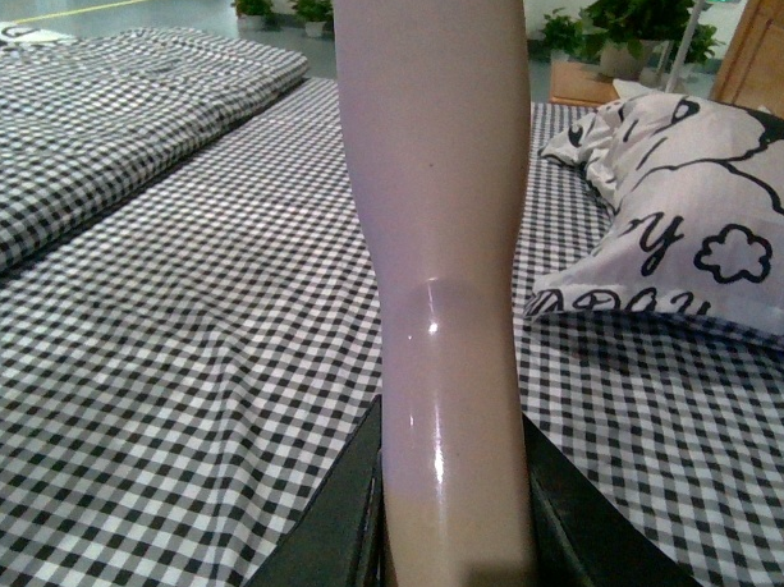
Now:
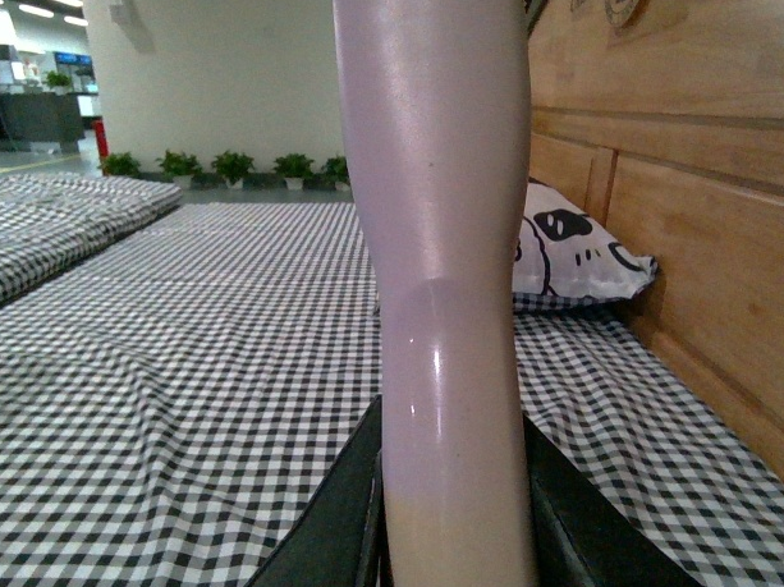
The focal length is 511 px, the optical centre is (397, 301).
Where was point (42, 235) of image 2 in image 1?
[150, 125]
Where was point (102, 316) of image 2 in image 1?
[201, 251]
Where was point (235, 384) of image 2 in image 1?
[341, 406]
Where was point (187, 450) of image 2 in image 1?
[270, 524]
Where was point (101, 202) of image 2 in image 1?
[219, 75]
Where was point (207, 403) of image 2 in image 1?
[303, 436]
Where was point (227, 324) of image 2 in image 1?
[339, 289]
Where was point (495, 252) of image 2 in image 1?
moved
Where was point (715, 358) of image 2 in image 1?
out of view
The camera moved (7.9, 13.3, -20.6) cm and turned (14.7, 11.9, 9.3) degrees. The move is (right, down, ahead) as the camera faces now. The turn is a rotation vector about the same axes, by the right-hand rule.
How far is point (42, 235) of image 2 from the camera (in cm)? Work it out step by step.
Same point in image 1: (150, 125)
Lens distortion: small
With the camera's turn undone = (150, 125) rotated by (-14.7, -11.9, -9.3) degrees = (0, 303)
Parallax in y = 303 - 235 = 68 px
Pixels from centre = 303 - 301 = 2 px
Depth = (focal length * move down - pixels from centre * move ahead) / parallax = (511 * 13.3 - 2 * (-20.6)) / 68 = (6796.3 - (-41.2)) / 68 = 6837.5 / 68 = 100.6 cm
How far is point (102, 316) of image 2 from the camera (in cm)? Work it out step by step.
Same point in image 1: (201, 251)
Lens distortion: small
With the camera's turn undone = (201, 251) rotated by (-14.7, -11.9, -9.3) degrees = (67, 431)
Parallax in y = 431 - 316 = 115 px
Pixels from centre = 431 - 301 = 130 px
Depth = (focal length * move down - pixels from centre * move ahead) / parallax = (511 * 13.3 - 130 * (-20.6)) / 115 = (6796.3 - (-2678)) / 115 = 9474.3 / 115 = 82.4 cm
